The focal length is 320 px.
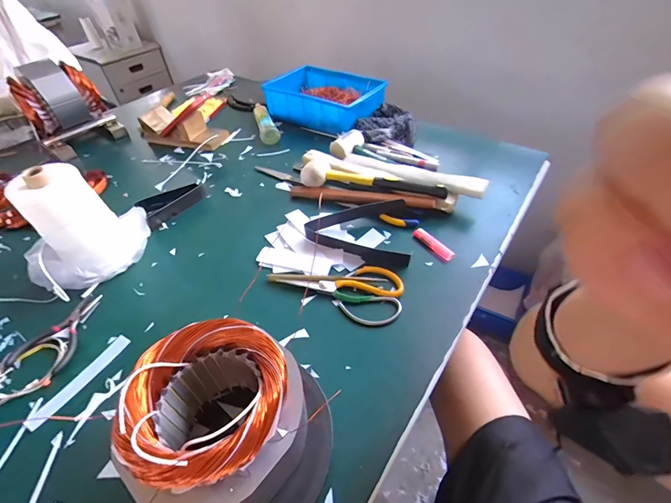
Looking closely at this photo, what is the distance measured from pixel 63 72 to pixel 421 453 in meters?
1.408

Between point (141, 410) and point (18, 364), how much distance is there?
328mm

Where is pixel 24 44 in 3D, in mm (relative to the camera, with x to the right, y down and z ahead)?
(-845, -563, 880)

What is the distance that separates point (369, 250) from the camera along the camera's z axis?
0.517 m

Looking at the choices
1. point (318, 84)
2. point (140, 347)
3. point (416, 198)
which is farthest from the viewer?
point (318, 84)

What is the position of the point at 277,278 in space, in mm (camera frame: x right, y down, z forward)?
(-91, 42, 509)

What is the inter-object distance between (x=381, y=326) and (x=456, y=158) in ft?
1.696

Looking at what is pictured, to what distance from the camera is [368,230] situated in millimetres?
586

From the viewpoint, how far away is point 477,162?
74.9cm

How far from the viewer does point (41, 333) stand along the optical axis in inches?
18.08

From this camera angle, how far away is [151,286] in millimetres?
518

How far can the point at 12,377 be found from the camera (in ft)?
1.359

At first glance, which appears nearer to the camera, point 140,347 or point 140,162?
point 140,347

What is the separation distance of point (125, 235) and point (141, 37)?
2.346m

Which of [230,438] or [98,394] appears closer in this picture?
[230,438]

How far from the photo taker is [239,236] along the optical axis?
58.9 centimetres

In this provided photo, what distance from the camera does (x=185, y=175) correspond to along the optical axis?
74.1 centimetres

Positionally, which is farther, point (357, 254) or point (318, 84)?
point (318, 84)

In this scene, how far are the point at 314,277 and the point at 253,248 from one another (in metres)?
0.134

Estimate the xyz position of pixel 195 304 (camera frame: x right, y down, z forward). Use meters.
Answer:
(-0.213, 0.080, 0.493)

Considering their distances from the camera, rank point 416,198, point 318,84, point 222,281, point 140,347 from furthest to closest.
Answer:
point 318,84 > point 416,198 > point 222,281 > point 140,347

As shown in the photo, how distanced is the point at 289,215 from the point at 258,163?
233 millimetres

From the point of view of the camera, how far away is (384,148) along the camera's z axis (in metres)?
0.774
